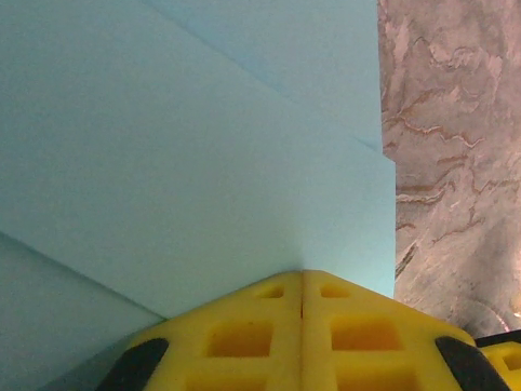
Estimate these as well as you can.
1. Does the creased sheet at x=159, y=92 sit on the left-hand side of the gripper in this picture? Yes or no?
Yes
